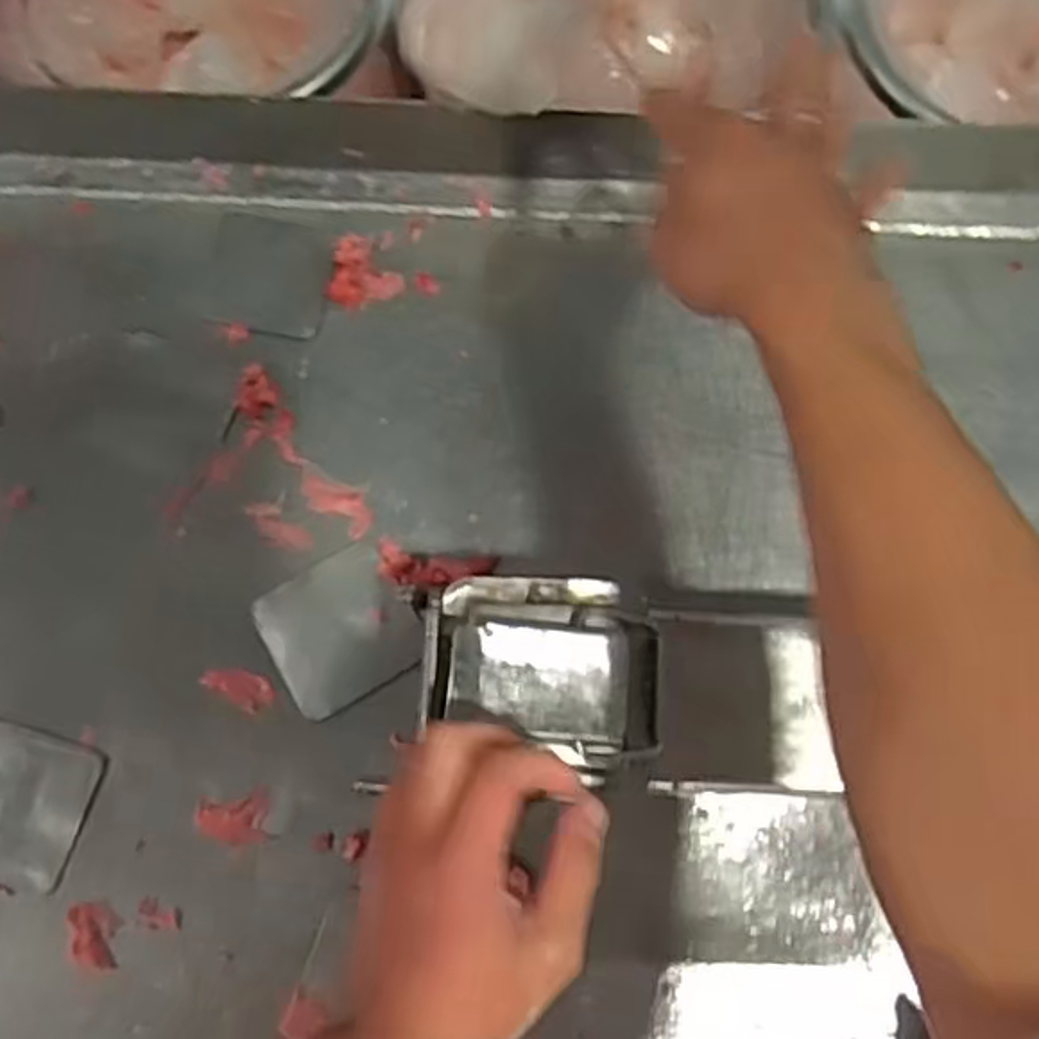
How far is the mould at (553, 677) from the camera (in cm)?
51.8
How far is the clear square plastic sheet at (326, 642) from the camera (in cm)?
65.5
